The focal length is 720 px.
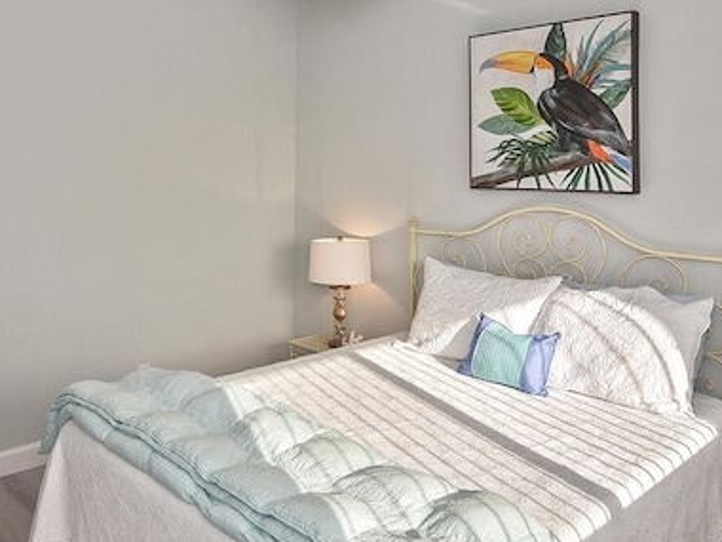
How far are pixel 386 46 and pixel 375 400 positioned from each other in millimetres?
2099

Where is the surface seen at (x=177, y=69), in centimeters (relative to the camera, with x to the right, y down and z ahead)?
(-100, -110, 380)

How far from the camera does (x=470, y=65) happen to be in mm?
3545

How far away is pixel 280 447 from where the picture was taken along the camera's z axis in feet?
6.51

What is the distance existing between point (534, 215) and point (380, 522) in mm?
2121

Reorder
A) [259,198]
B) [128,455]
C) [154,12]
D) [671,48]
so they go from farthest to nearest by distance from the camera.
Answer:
[259,198], [154,12], [671,48], [128,455]

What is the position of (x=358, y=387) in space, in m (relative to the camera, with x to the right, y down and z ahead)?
(-0.02, 0.45, 2.87)

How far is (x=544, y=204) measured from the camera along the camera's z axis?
3.41 m

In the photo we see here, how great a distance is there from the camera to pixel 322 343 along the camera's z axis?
4203mm

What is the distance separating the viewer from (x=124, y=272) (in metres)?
3.69

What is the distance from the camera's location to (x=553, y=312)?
9.95 ft

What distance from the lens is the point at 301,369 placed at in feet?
10.0

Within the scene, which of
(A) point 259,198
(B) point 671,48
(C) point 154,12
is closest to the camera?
(B) point 671,48

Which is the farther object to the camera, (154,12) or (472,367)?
(154,12)

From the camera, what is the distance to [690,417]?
105 inches

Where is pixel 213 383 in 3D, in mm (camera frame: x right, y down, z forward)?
(-500, 379, 2435)

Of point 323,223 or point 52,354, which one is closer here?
point 52,354

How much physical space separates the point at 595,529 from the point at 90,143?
2.77 meters

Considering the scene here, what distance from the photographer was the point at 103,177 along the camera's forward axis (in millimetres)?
3532

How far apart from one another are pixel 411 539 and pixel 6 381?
2466 mm

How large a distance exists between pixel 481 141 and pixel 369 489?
219cm

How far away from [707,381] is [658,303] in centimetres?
40

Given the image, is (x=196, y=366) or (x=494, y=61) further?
(x=196, y=366)
